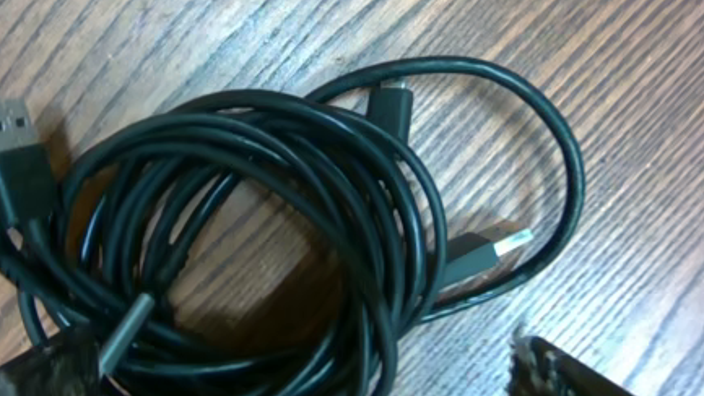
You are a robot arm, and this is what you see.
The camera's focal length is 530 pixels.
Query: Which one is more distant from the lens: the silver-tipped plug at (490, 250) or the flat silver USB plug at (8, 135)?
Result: the silver-tipped plug
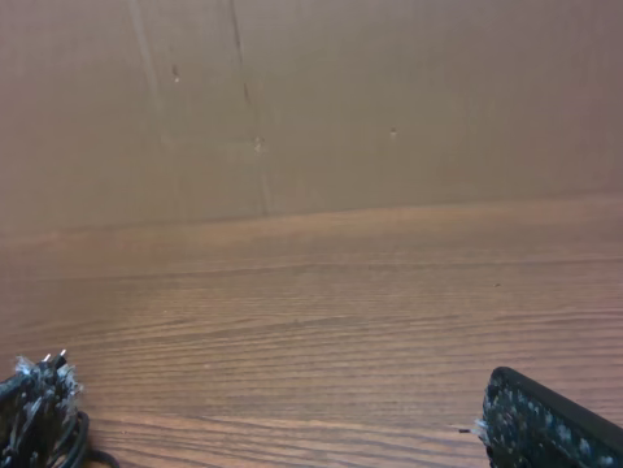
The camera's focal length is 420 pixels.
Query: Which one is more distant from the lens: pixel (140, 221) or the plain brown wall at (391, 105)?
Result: pixel (140, 221)
